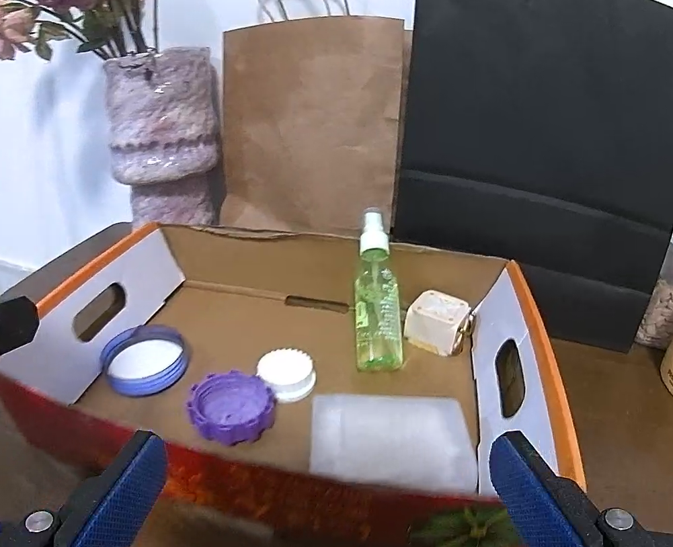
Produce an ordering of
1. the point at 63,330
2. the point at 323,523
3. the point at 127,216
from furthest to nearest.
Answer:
the point at 127,216 → the point at 63,330 → the point at 323,523

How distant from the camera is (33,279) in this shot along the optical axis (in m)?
0.41

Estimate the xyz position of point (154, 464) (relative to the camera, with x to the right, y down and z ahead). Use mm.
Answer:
(-47, 48, 90)

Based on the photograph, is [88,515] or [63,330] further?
[63,330]

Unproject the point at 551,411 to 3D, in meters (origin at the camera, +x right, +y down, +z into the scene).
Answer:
(0.107, 0.065, 0.175)

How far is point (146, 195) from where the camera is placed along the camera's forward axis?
1.395ft

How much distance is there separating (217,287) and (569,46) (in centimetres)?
37.7

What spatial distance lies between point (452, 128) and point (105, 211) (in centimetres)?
55.2

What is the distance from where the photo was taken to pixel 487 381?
0.866 ft

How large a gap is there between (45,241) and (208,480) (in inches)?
30.39

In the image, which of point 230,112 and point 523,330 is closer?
point 523,330

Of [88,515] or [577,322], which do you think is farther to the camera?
[577,322]

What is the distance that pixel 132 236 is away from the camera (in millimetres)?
329

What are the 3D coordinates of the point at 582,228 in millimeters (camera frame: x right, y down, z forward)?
(205, -42, 301)

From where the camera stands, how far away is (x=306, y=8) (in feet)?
1.27

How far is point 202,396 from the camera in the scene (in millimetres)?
240

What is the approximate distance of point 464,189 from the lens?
0.32 meters

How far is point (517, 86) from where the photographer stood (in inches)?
10.90

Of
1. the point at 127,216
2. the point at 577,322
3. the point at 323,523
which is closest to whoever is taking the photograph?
the point at 323,523

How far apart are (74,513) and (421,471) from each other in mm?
159

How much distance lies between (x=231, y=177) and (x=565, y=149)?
1.132 ft

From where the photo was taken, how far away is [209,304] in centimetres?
36.4

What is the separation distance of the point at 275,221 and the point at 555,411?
337mm
